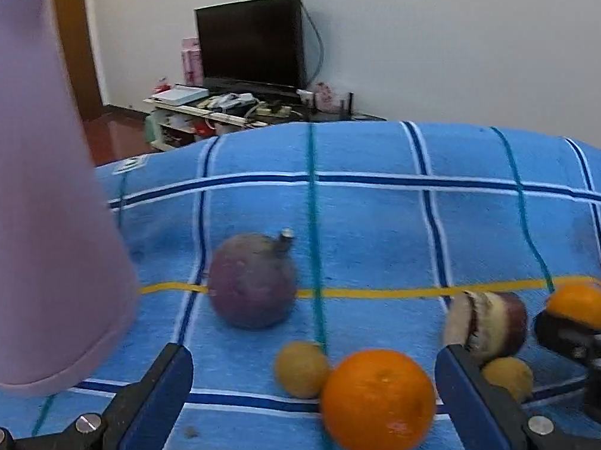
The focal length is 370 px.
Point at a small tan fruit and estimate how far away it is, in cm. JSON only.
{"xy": [302, 367], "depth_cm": 15.2}
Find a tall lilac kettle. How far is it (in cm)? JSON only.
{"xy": [8, 187], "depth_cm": 11.5}
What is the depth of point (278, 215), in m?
0.236
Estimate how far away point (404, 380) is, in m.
0.133
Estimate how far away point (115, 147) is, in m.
2.714
